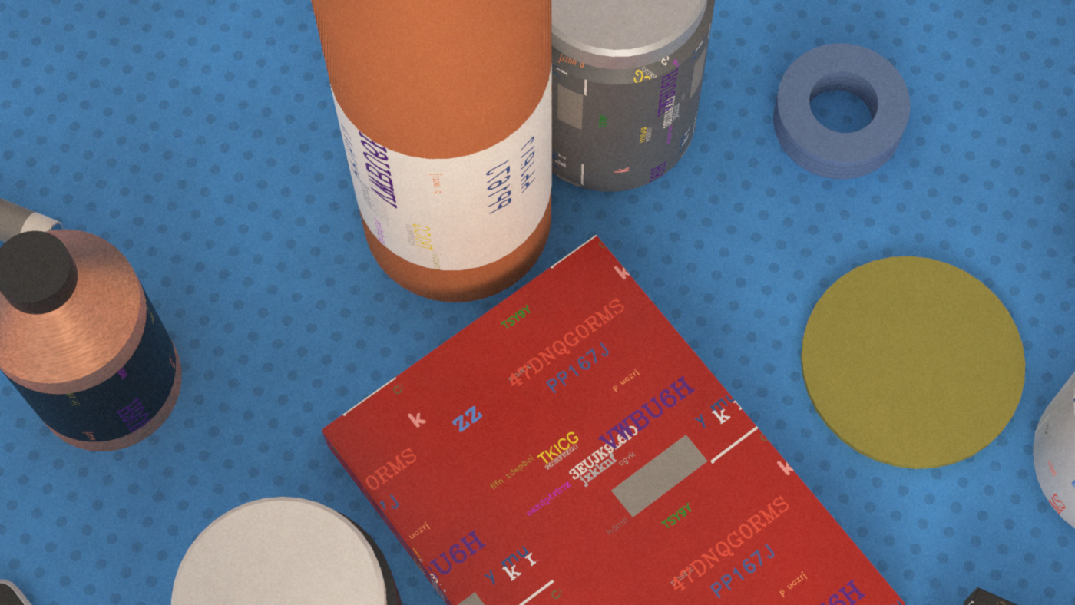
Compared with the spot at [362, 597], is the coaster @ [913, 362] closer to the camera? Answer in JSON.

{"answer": false}

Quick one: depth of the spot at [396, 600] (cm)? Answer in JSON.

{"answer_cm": 74}

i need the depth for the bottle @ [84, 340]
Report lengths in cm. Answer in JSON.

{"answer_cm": 77}

